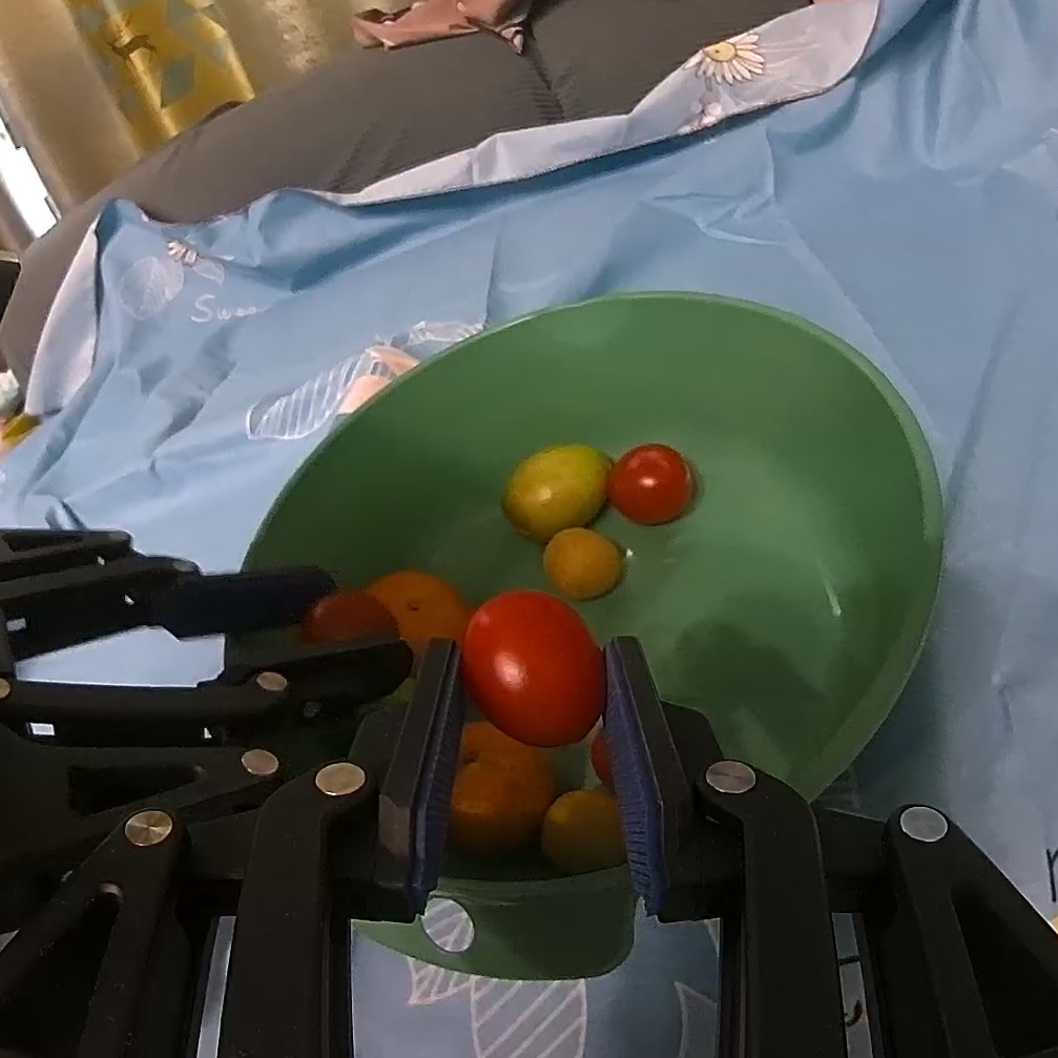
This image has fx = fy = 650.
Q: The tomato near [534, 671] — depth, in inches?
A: 4.2 inches
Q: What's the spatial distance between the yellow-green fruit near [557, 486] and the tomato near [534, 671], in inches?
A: 5.7 inches
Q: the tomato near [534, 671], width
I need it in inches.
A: 1.0 inches
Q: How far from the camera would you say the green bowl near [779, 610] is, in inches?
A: 7.9 inches
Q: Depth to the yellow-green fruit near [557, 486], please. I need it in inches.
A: 9.7 inches
